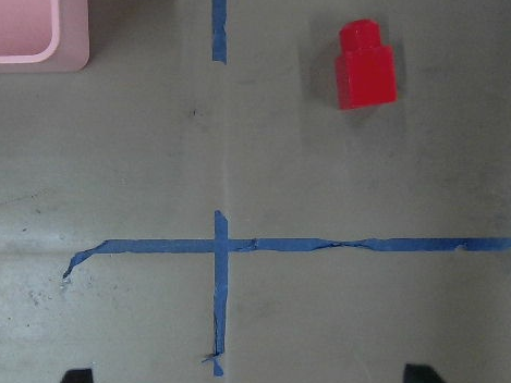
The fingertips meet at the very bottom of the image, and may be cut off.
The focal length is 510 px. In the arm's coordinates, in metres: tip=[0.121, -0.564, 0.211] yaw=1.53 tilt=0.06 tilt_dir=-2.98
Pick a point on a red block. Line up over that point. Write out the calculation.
Red block: pixel (365, 65)
Spot straight below the gripper: (229, 258)
Offset right in the picture ≈ 0.091 m
Offset up in the picture ≈ 0.132 m
Picture right, in the arm's axes = (cos(yaw), sin(yaw)) = (cos(1.53), sin(1.53)) = (0.041, 0.999)
Picture up, in the arm's axes = (-sin(yaw), cos(yaw)) = (-0.999, 0.041)
Move = offset right × picture right + offset up × picture up = 0.091 × (0.041, 0.999) + 0.132 × (-0.999, 0.041) = (-0.128, 0.096) m
Goal = tip + move = (0.121, -0.564) + (-0.128, 0.096) = (-0.007, -0.468) m
Length of the move = √((-0.128)² + 0.096²) = 0.160 m
Lined up before the move (within 0.02 m)? 0.160 ≥ 0.02, so no
